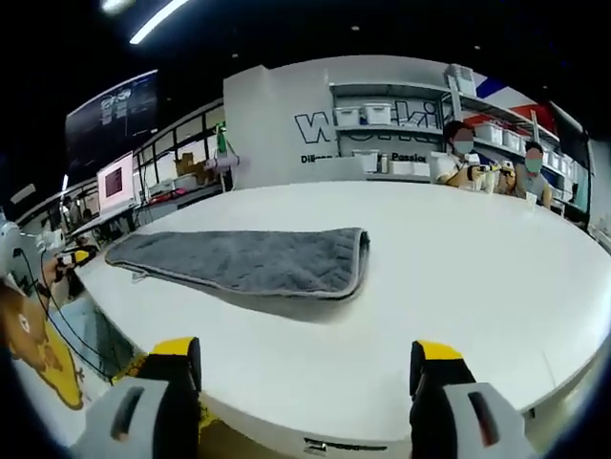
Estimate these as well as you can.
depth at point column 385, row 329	161 mm
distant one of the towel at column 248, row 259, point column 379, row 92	point column 379, row 92
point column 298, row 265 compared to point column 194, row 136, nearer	point column 298, row 265
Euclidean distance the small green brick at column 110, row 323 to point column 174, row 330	not visible
